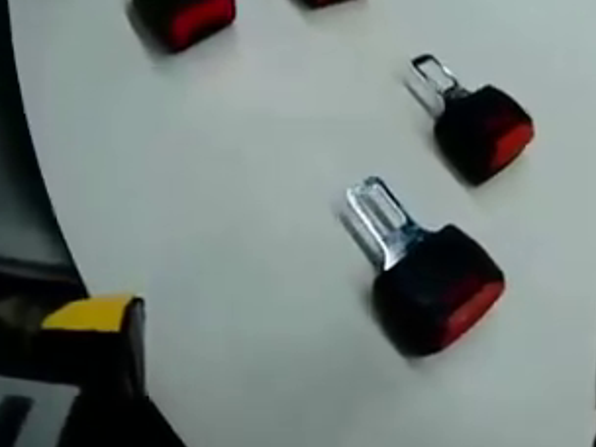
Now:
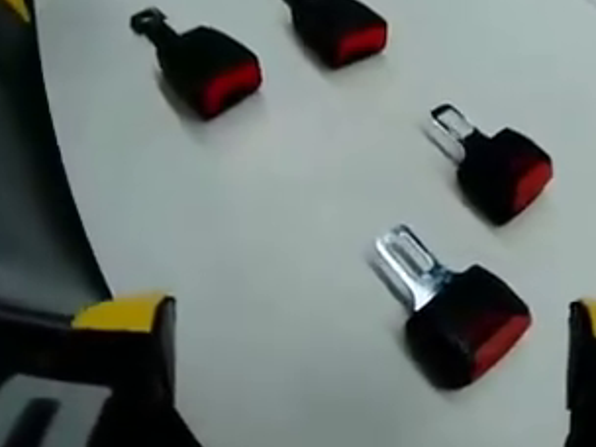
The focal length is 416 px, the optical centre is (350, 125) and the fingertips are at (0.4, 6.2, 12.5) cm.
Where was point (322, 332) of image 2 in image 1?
[286, 287]
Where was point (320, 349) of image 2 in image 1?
[283, 306]
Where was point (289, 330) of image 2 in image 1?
[251, 284]
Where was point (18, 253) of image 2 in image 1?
out of view
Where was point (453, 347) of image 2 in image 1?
[424, 312]
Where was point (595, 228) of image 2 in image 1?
[570, 197]
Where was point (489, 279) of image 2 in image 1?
[464, 241]
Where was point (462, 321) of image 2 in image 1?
[434, 284]
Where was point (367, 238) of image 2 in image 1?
[337, 188]
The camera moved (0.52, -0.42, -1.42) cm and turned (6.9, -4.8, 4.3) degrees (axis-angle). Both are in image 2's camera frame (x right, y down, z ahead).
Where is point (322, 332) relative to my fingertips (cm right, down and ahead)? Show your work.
Same point in image 1: (286, 287)
Lens distortion: too large to triangulate
Depth by eye: about 18.1 cm
Right of the camera: about -1.3 cm
Down from the camera: about 9.9 cm
From the fingertips = (right, down, depth) - fingertips = (-1.3, 9.9, 18.1) - (0.4, 6.2, 12.5) = (-1.7, 3.7, 5.6) cm
If I closed now, would that point be between the fingertips? no
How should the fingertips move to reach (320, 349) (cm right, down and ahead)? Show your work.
Same point in image 1: (283, 306)
Lens distortion: too large to triangulate
Depth by eye: about 17.5 cm
Right of the camera: about -1.4 cm
Down from the camera: about 10.5 cm
From the fingertips = (right, down, depth) - fingertips = (-1.4, 10.5, 17.5) - (0.4, 6.2, 12.5) = (-1.8, 4.3, 5.0) cm
If I closed now, would that point be between the fingertips? no
